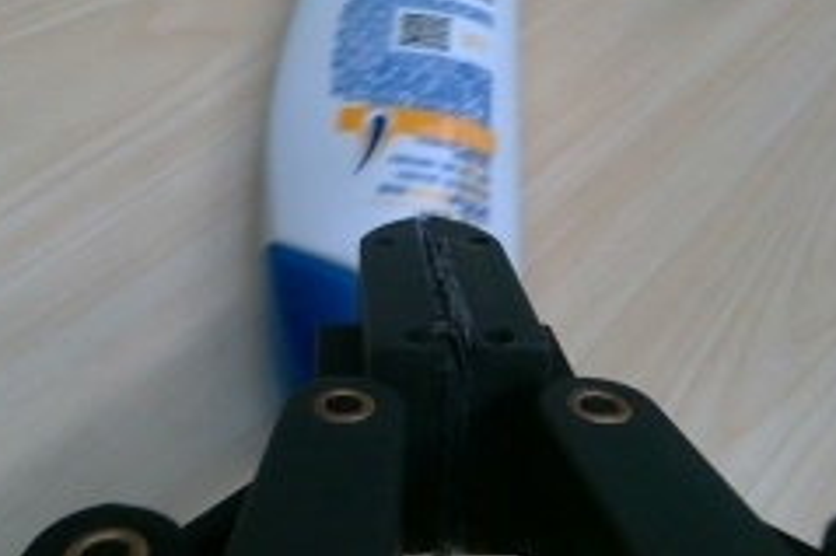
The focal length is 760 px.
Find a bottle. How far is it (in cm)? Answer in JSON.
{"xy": [397, 57], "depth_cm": 17.9}
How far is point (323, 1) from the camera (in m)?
0.197
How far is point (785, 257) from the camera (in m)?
0.219
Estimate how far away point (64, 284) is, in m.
0.169
